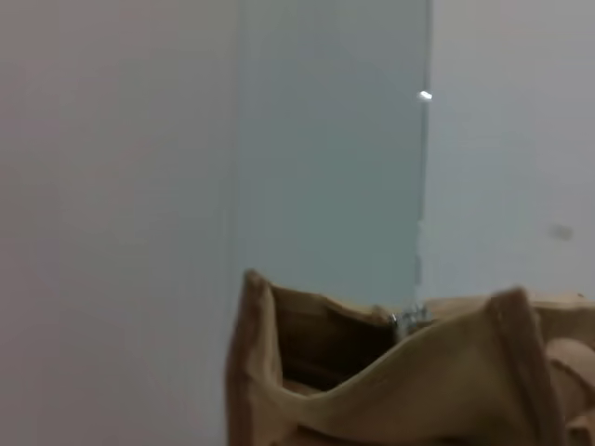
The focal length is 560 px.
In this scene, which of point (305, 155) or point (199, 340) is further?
point (305, 155)

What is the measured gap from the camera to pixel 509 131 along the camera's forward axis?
893 mm

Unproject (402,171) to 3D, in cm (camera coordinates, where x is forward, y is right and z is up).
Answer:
(89.6, 17.5, 8.6)

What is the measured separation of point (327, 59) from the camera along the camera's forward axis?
81.8 cm

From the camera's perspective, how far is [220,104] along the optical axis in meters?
0.72

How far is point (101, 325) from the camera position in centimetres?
62.1

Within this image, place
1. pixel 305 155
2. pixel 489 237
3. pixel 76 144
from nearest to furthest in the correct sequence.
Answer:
pixel 76 144
pixel 305 155
pixel 489 237

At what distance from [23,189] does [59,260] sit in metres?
0.08

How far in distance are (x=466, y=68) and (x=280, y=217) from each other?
0.40m

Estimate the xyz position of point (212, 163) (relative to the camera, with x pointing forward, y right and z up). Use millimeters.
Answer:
(718, -100, 79)

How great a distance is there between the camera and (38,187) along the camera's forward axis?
0.58m

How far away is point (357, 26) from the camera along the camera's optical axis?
0.85 metres

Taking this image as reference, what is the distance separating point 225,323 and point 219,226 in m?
0.12

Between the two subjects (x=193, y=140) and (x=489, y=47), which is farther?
(x=489, y=47)

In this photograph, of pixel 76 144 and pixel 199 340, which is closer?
pixel 76 144

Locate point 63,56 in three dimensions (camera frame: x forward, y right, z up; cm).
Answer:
(60.0, -23.9, 17.8)

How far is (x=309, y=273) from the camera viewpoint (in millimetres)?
801

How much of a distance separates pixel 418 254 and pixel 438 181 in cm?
12.0

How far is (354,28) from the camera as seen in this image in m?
0.84

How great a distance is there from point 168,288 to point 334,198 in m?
0.29

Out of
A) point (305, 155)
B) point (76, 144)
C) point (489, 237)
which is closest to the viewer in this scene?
point (76, 144)

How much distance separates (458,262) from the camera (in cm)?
89.7

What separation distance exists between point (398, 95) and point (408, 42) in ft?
0.29
